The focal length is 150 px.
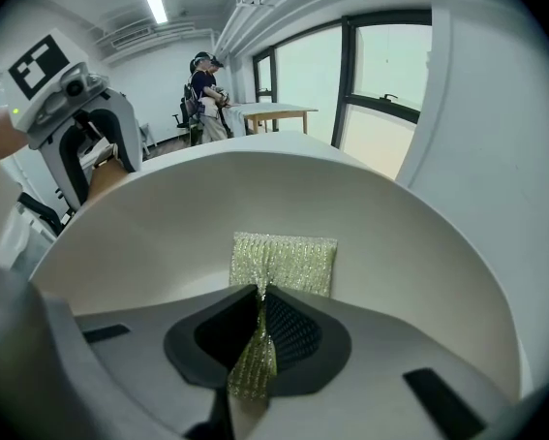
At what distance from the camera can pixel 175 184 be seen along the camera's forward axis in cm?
10.8

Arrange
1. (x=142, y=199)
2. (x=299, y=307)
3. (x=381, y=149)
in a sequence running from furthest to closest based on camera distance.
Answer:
(x=381, y=149), (x=142, y=199), (x=299, y=307)

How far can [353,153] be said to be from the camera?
1519mm

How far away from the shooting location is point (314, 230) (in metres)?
0.14

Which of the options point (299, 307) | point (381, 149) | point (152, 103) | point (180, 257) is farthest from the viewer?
point (152, 103)

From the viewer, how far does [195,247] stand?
13.1 centimetres

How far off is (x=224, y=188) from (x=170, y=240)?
0.07m

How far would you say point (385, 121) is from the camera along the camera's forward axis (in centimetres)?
102.4

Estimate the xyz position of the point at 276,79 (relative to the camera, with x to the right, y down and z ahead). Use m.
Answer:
(0.086, -2.714, 2.162)

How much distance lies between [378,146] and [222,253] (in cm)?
171.0

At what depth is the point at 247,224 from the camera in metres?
0.14

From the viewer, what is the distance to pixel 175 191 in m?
0.11

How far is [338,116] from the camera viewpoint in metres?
1.41

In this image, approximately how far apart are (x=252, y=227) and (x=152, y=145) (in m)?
5.02

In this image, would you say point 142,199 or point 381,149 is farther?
point 381,149

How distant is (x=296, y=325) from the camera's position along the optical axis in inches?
2.75

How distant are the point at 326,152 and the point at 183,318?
469 mm

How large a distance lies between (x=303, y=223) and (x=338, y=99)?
1.92 meters

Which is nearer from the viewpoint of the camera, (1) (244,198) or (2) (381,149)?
(1) (244,198)

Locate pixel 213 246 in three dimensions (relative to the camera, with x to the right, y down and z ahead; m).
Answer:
(-0.060, 0.027, 0.136)

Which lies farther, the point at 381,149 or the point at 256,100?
the point at 256,100

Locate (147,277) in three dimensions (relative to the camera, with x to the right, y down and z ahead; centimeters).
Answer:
(-12.3, 5.8, 10.9)

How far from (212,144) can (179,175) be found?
450 millimetres
